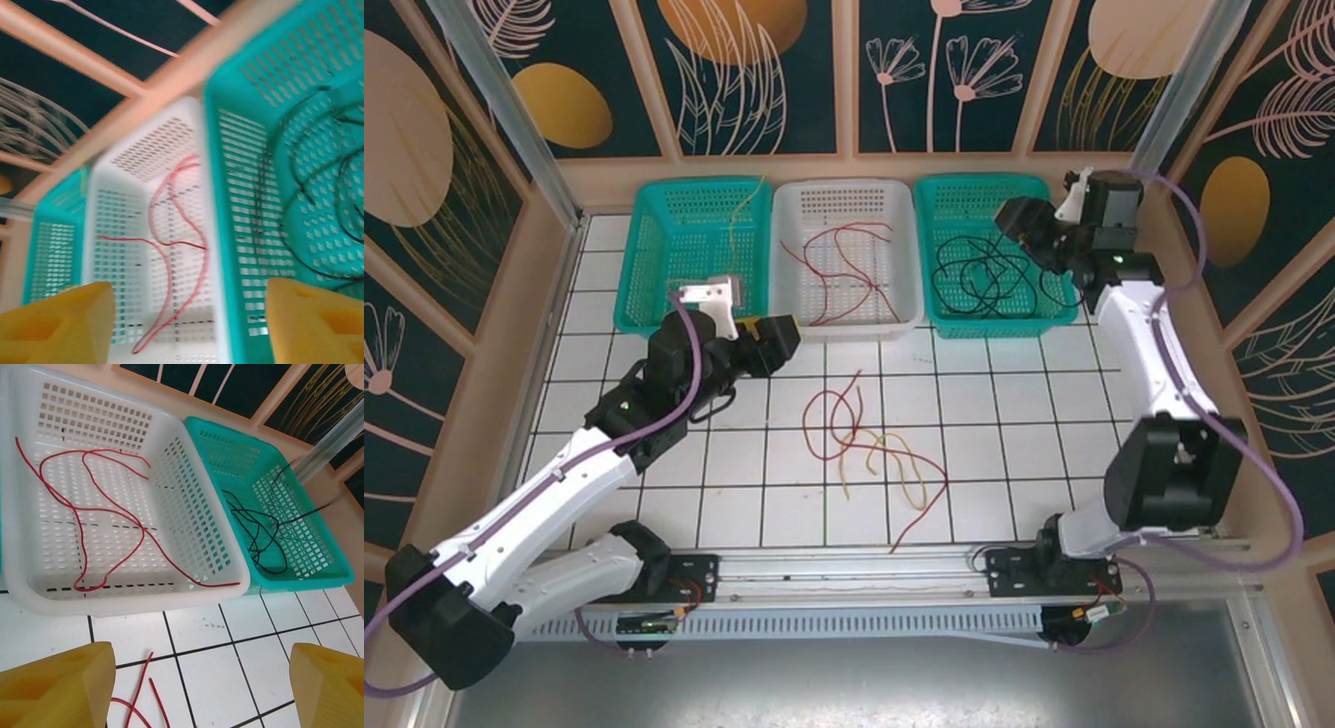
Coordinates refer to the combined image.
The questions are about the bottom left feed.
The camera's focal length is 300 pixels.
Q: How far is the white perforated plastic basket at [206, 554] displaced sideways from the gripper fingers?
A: Approximately 10 mm to the right.
